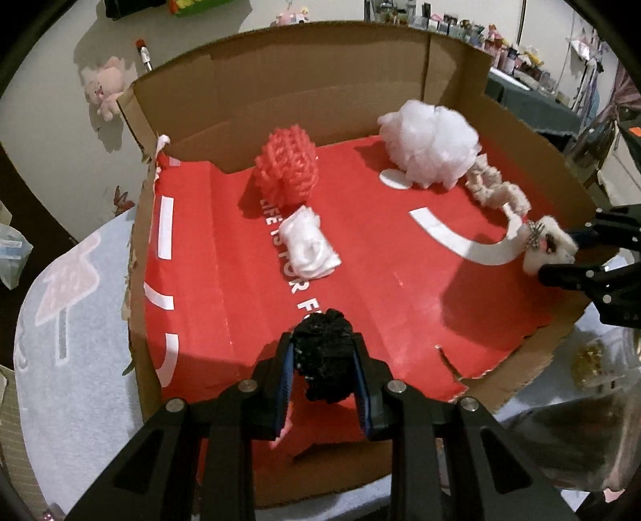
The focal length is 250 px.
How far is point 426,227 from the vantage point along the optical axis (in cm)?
17.8

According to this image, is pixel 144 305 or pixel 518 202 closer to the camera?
pixel 144 305

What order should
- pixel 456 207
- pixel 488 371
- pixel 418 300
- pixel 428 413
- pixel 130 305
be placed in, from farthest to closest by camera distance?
pixel 456 207 > pixel 418 300 > pixel 488 371 > pixel 130 305 > pixel 428 413

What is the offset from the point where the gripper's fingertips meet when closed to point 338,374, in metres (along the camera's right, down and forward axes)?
(0.008, 0.006, -0.033)

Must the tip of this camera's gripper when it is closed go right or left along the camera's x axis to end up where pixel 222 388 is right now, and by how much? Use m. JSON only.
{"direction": "left", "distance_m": 0.052}

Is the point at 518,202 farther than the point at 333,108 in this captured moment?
No

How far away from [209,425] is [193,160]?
0.720 ft

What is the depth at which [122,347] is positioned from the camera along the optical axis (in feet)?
0.473

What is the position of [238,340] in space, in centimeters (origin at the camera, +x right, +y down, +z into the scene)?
(-4.8, 3.6, 13.4)

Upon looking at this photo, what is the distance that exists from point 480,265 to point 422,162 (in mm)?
97

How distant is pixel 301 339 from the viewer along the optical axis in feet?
0.357

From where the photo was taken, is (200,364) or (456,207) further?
(456,207)

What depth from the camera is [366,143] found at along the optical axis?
23.6cm

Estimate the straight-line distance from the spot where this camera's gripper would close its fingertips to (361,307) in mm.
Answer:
37

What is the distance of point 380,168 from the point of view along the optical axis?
215mm

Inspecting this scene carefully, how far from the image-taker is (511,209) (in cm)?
16.4

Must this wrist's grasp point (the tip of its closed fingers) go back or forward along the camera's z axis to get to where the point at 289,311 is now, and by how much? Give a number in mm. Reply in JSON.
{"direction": "forward", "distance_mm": 24}

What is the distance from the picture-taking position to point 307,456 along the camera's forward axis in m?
0.104

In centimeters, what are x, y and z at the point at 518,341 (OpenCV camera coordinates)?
(13.5, 4.4, 12.4)

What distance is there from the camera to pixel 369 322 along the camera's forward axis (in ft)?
0.483

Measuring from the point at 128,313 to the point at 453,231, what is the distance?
222 millimetres

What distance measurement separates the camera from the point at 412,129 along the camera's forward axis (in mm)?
168

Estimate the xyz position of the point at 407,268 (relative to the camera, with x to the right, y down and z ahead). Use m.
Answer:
(0.060, -0.007, 0.163)

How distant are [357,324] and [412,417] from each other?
87 mm

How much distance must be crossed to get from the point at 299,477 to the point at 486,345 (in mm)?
136

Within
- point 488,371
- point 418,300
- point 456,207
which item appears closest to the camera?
point 488,371

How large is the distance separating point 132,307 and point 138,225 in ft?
0.178
